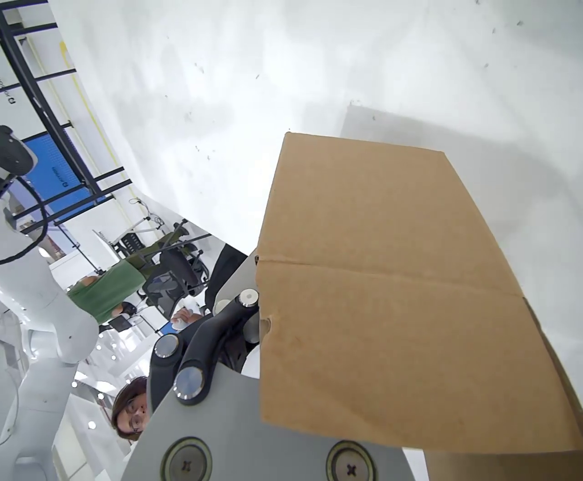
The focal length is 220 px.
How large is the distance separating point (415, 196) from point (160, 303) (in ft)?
7.146

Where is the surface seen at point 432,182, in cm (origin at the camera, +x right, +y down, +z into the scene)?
(6.5, -2.2, 8.5)

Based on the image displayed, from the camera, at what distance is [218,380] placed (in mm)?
60

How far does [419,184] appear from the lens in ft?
0.277

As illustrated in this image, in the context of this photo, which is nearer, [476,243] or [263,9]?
[476,243]

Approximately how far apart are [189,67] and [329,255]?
233 millimetres

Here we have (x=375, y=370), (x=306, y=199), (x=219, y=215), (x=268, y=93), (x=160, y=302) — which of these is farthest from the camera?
(x=160, y=302)

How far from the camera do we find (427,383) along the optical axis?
5.0 centimetres

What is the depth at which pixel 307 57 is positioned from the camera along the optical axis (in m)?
0.130

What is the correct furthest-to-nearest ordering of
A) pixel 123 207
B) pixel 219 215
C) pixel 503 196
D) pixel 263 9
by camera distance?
pixel 123 207
pixel 219 215
pixel 263 9
pixel 503 196

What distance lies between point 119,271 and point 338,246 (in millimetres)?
2208

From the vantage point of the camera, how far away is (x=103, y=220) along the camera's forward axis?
287.3cm

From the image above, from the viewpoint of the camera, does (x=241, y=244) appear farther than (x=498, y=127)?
Yes

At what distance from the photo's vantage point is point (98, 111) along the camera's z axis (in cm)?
42.5

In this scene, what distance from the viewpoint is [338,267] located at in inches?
2.53

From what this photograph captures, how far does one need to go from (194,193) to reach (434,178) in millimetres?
331

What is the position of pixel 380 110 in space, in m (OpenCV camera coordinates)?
(0.061, -0.072, 0.121)

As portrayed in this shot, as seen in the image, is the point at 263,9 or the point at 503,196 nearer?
the point at 503,196

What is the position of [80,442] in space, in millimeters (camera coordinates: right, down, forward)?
(-2420, 2618, 2522)

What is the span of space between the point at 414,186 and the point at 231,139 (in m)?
0.189

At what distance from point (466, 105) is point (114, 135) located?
569mm

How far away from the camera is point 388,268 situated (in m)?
0.064

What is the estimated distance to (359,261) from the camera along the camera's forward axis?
65mm
